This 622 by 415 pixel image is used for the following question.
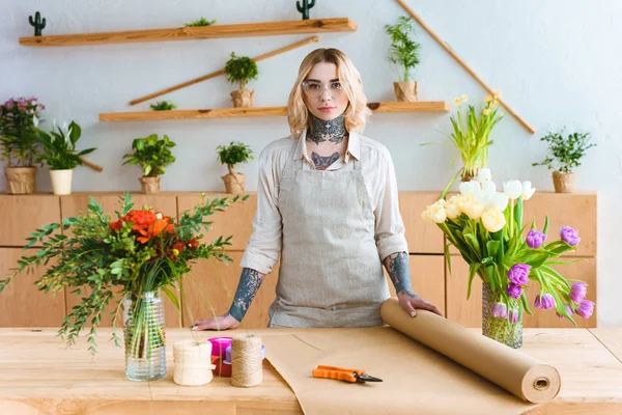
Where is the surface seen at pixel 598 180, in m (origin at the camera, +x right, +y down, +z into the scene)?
(1.61, -0.15, 3.94)

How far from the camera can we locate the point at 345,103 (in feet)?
7.84

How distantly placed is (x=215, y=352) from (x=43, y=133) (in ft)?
9.53

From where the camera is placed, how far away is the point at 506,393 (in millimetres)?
1533

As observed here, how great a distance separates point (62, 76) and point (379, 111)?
2.03m

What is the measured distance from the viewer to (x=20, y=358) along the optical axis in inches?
73.9

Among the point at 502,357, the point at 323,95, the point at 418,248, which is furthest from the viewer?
the point at 418,248

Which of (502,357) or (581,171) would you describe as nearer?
(502,357)

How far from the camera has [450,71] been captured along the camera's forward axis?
402 cm

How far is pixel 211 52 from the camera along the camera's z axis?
4266 mm

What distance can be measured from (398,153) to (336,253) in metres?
1.86

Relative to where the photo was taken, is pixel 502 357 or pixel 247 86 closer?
pixel 502 357

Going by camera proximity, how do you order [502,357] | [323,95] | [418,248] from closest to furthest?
1. [502,357]
2. [323,95]
3. [418,248]

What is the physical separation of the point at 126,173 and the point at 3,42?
116cm

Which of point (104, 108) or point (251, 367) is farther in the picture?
point (104, 108)

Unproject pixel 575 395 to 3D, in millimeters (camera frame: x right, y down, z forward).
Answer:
(570, 405, 1515)

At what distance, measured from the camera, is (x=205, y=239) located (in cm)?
396

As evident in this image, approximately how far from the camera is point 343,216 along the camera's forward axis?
238 cm

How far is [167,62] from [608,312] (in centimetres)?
297

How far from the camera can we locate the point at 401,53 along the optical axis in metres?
3.97

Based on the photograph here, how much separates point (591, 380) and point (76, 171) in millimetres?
3599

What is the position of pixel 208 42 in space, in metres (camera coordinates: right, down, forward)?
(-0.62, -1.00, 4.26)

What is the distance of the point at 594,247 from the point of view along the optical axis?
3.67m
